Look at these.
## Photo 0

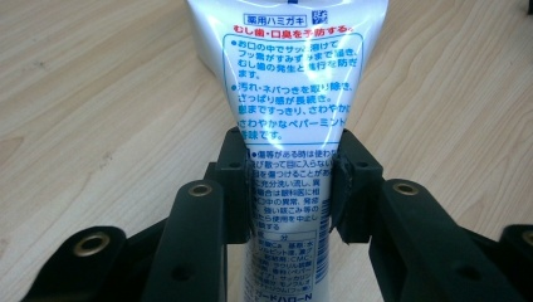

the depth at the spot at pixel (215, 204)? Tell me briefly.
Roughly 70 millimetres.
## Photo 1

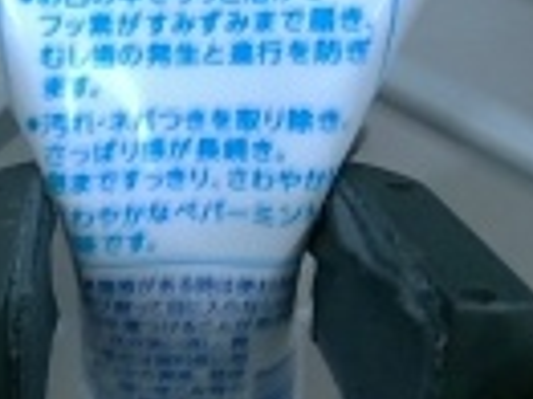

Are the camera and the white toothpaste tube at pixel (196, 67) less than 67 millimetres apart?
No
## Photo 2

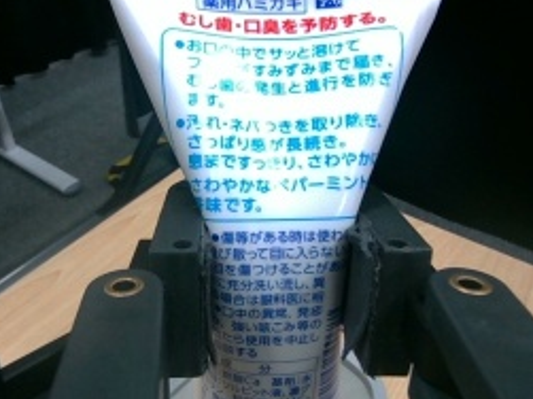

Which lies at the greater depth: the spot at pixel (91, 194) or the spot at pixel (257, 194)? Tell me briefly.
Looks like the spot at pixel (91, 194).
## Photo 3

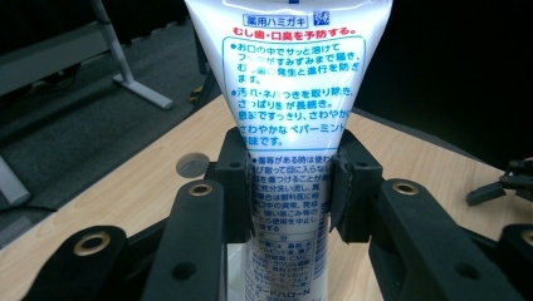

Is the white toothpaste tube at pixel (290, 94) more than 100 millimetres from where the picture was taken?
No
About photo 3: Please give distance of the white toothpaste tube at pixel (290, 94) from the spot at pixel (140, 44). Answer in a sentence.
My estimate is 2346 millimetres.
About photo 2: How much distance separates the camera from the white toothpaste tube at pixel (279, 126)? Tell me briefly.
Somewhere near 88 millimetres.
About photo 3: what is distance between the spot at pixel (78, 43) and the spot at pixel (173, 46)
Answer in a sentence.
The distance is about 754 millimetres.
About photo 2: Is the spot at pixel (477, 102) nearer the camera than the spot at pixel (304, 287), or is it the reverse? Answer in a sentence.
Pretty sure it's the spot at pixel (304, 287).
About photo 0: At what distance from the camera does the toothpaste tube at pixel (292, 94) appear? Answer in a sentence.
The toothpaste tube at pixel (292, 94) sits about 88 millimetres away.
